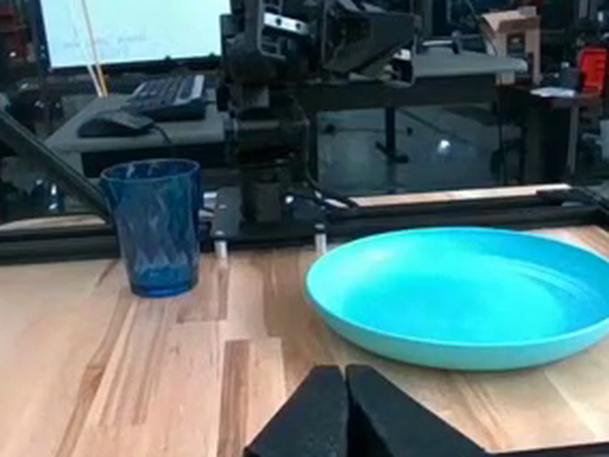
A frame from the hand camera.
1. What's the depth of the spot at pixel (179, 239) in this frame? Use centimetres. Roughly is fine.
The spot at pixel (179, 239) sits about 64 cm away.
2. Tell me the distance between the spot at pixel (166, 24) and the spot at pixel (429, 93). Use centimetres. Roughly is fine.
I get 225 cm.
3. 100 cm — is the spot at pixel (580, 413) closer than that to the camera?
yes
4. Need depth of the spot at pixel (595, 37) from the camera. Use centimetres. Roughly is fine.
Around 241 cm.
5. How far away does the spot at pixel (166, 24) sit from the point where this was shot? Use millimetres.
Looks like 3126 mm.
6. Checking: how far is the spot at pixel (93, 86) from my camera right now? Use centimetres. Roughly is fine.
Looks like 321 cm.
